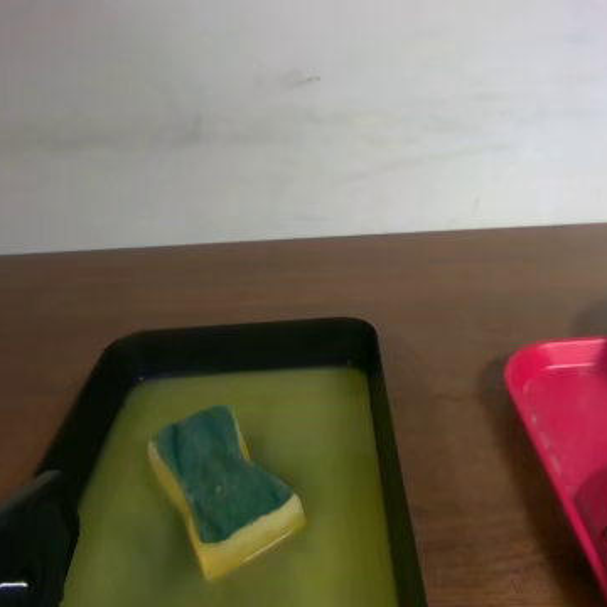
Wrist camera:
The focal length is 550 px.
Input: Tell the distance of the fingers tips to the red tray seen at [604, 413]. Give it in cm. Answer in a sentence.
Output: From the end effector fingertips to the red tray seen at [604, 413] it is 31 cm.
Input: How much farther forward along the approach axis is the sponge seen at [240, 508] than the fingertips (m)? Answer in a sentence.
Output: The remaining forward travel before the fingers are even with the sponge seen at [240, 508] is 0.12 m.
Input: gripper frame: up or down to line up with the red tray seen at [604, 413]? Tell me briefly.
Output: You'd move down.
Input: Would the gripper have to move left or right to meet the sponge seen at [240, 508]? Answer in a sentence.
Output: The sponge seen at [240, 508] is positioned to the gripper's left.
